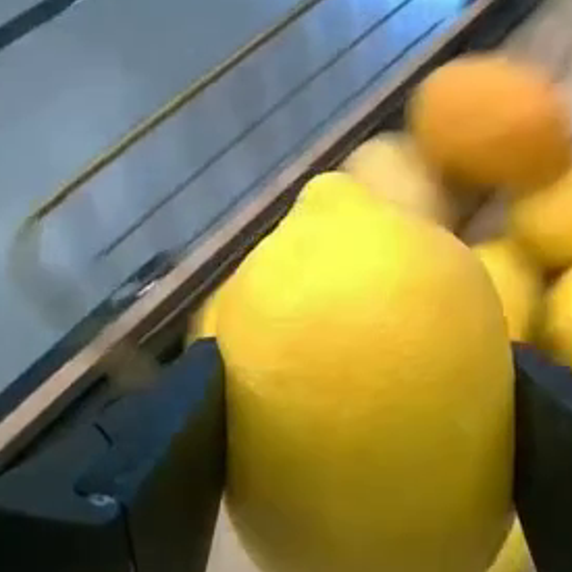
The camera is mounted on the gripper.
<question>Which direction, right or left, would the orange fruit at column 491, row 109 need to go to end up on the other side of the yellow lemon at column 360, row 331 as seen by the camera? Return JSON.</question>
<answer>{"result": "left"}</answer>
<question>Suppose the picture is reflected across a vertical line. Would the yellow lemon then sit to the right or left of the orange fruit at column 491, row 109? Return JSON.</question>
<answer>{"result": "right"}</answer>
<question>Dragging both straight at the camera, does the orange fruit at column 491, row 109 reach it before the yellow lemon? Return JSON.</question>
<answer>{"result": "no"}</answer>
<question>If a scanner read this picture from top to bottom, which of the orange fruit at column 491, row 109 or the yellow lemon would get scanned last? Return JSON.</question>
<answer>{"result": "the yellow lemon"}</answer>
